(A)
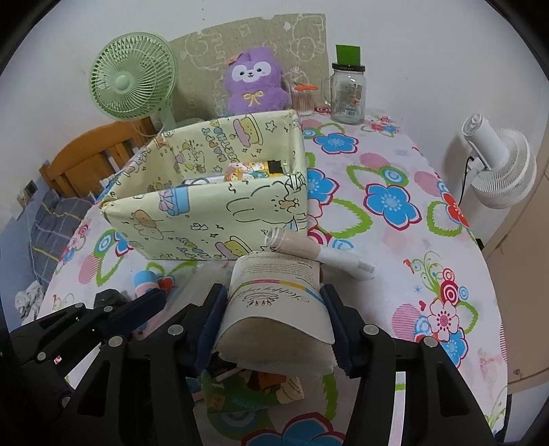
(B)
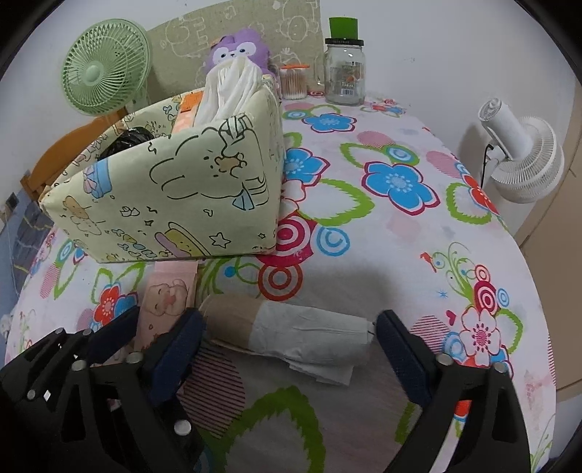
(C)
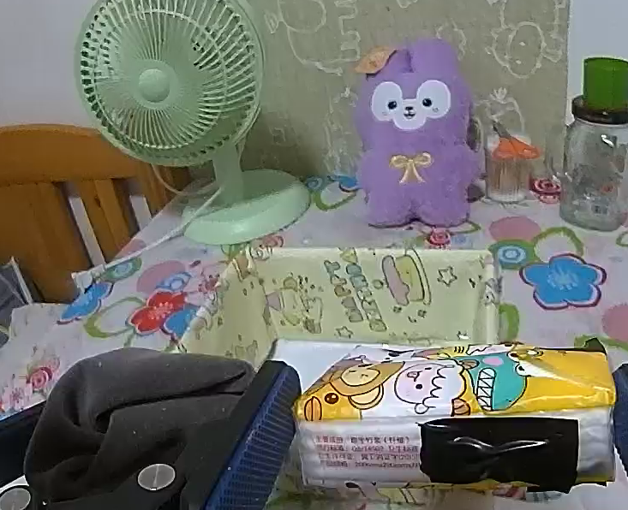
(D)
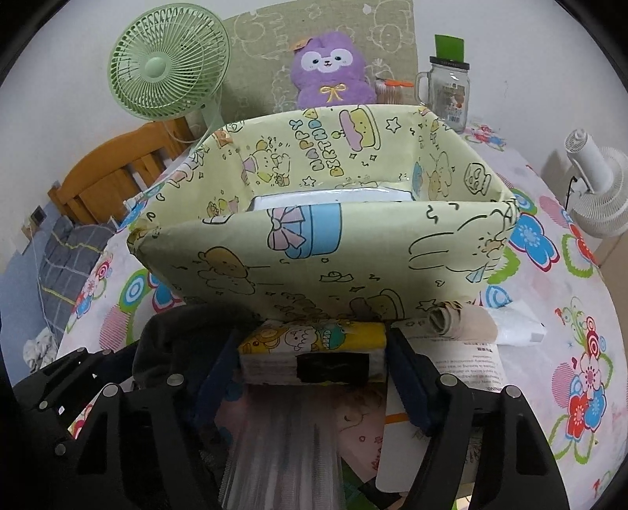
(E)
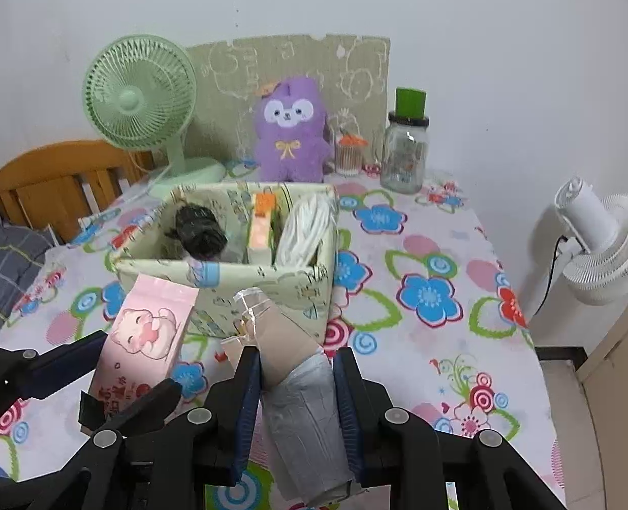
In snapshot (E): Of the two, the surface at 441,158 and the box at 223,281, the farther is the surface at 441,158.
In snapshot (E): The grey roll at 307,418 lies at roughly 10 cm from the camera.
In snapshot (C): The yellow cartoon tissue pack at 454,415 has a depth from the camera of 10 cm.
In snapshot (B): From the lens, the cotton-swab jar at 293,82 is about 37 cm away.
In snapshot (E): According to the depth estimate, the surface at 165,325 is 14 cm from the camera.
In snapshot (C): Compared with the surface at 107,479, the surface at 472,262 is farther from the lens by 25 cm.
